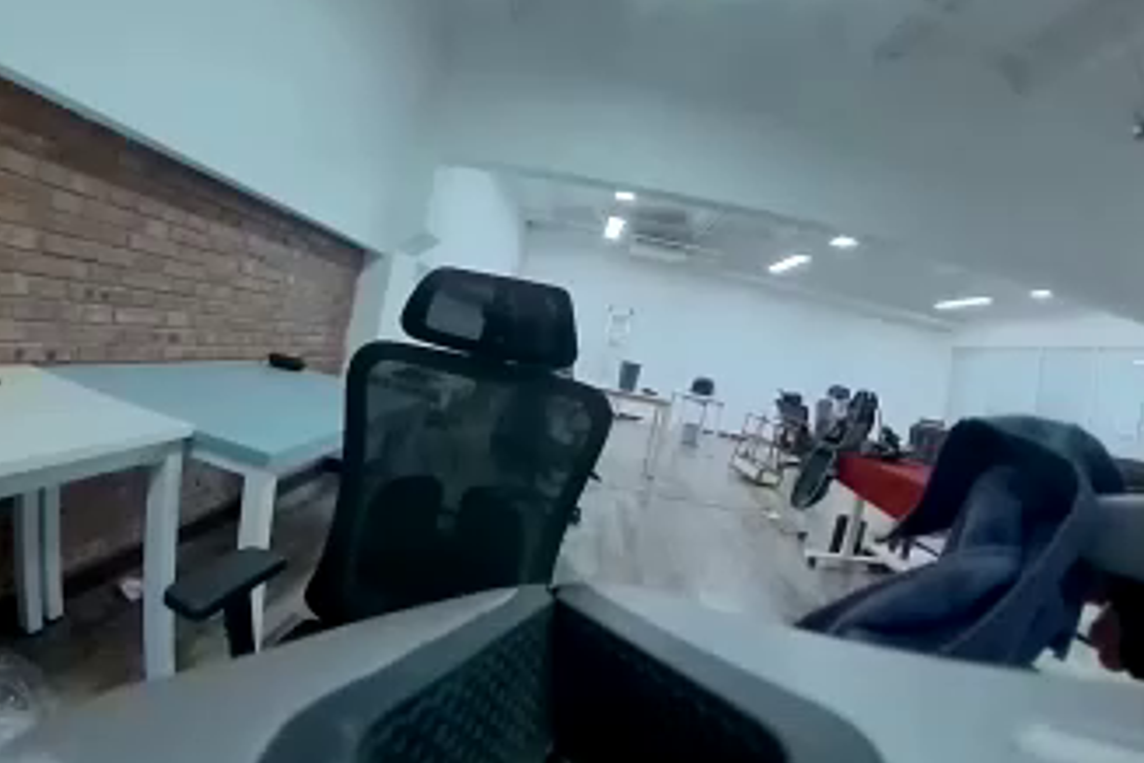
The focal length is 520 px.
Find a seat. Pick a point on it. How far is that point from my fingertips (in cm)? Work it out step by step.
Where the fingertips would meet: pixel (576, 570), depth ≈ 11.0 cm
Seat: pixel (467, 456), depth ≈ 92.6 cm
Ahead = object depth - fingertip depth = 92.6 - 11.0 = 81.6 cm
Right of the fingertips ≈ -14.0 cm
Down from the fingertips ≈ 17.7 cm
Total distance = √(ahead² + right² + down²) = √(81.6² + (-14.0)² + 17.7²) = 84.7 cm
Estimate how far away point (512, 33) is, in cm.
312.7
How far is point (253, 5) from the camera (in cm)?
149.1
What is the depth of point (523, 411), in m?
0.947
